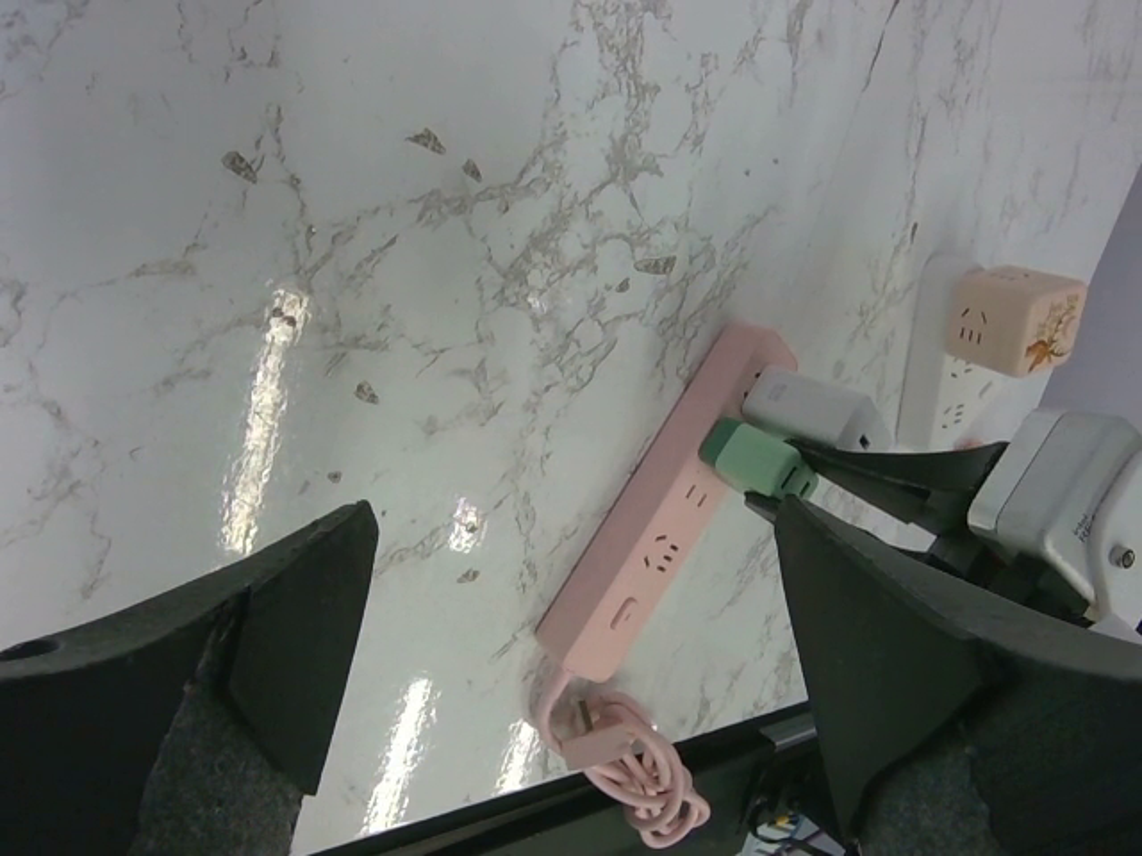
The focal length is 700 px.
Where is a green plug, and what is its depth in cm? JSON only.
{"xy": [746, 455], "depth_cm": 33.9}
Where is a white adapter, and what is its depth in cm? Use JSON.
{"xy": [787, 402], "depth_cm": 34.6}
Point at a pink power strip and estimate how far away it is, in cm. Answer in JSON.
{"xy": [664, 509], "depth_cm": 35.0}
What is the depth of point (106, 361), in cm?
20.2
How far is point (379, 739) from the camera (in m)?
0.317
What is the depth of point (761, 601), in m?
0.500
